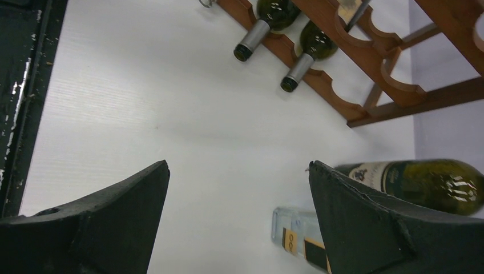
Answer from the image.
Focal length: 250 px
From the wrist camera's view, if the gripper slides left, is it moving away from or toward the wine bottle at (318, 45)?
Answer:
away from
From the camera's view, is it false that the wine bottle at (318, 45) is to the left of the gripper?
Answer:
yes
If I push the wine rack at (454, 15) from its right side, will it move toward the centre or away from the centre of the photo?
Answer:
toward the centre
